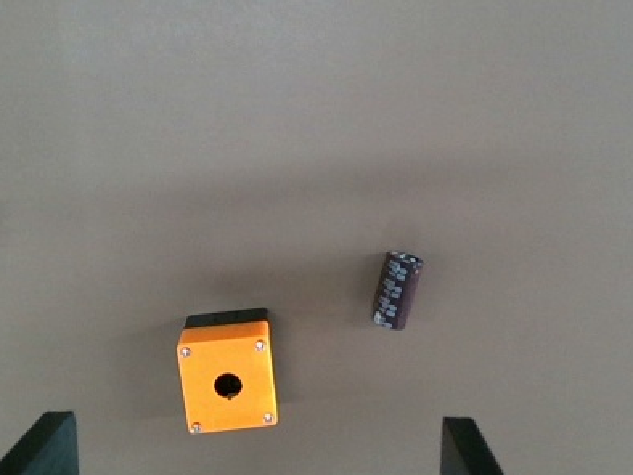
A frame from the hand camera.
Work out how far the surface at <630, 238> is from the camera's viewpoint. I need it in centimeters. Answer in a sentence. In this image, the depth of the surface at <630, 238> is roughly 56.1 cm.
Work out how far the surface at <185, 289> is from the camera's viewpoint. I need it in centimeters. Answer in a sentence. In this image, the depth of the surface at <185, 289> is roughly 53.8 cm.
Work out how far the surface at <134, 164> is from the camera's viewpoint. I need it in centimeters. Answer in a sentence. In this image, the depth of the surface at <134, 164> is roughly 50.6 cm.
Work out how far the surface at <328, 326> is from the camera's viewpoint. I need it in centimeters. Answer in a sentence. In this image, the depth of the surface at <328, 326> is roughly 55.8 cm.
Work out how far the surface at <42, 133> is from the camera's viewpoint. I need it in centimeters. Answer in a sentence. In this image, the depth of the surface at <42, 133> is roughly 49.3 cm.
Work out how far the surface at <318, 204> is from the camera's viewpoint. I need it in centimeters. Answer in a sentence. In this image, the depth of the surface at <318, 204> is roughly 52.8 cm.
